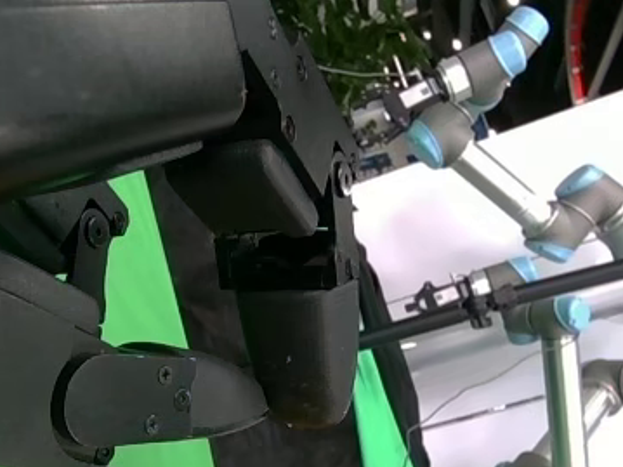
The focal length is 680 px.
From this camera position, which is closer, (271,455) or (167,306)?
(167,306)

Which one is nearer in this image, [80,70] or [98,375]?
[80,70]

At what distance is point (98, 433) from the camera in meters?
0.105

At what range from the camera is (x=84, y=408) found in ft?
0.336

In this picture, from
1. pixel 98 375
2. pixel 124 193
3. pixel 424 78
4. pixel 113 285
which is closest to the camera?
pixel 98 375

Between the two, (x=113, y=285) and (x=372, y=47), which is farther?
(x=372, y=47)

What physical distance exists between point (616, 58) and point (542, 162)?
4182mm

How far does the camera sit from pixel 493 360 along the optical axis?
6.365ft

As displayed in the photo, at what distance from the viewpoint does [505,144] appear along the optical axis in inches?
85.02

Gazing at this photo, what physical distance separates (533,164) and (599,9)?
4519mm

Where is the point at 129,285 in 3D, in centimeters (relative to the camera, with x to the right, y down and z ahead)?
(-12.6, 3.6, 46.2)

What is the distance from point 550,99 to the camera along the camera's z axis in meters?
6.060

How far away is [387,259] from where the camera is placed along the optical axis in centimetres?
214.8

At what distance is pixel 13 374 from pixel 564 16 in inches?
267.68

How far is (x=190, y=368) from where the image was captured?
0.415 feet

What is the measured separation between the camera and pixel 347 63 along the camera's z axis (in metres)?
4.392

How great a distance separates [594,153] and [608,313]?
2.078 ft

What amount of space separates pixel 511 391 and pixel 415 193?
0.660 metres

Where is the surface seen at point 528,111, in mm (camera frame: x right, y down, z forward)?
(1834, -1018, 6067)

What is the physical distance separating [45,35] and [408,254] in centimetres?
210.3

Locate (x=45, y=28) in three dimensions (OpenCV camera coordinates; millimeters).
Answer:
(-26, -20, 68)

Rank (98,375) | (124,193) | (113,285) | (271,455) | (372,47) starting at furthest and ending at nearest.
1. (372,47)
2. (271,455)
3. (124,193)
4. (113,285)
5. (98,375)

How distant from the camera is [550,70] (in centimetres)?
614.4
